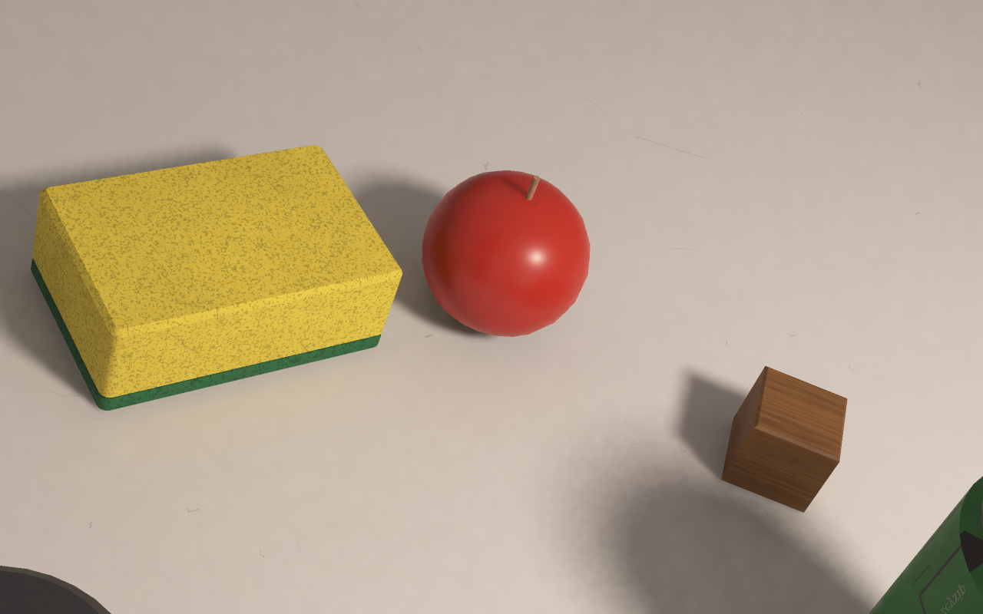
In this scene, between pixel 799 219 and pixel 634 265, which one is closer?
pixel 634 265

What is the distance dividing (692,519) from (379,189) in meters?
0.19

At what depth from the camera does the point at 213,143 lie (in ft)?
2.17

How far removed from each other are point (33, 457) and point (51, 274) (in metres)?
0.07

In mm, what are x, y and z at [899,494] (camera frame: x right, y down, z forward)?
(160, 74, 633)

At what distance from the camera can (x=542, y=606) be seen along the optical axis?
1.798ft

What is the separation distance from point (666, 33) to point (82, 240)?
0.37 m

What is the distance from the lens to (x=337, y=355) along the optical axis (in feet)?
1.96

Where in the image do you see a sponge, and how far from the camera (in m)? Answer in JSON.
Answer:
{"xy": [210, 272], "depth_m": 0.554}

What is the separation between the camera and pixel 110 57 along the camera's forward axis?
2.225ft

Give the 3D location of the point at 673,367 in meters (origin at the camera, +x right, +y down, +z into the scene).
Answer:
(0.073, 0.024, 0.646)

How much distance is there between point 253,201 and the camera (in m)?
0.58

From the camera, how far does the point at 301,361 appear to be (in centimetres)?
58.9

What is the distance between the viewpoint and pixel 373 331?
0.60 metres

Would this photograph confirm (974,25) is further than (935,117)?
Yes

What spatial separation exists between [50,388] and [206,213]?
3.20 inches

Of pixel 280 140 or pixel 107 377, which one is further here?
pixel 280 140

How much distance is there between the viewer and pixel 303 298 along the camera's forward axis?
56.0 centimetres
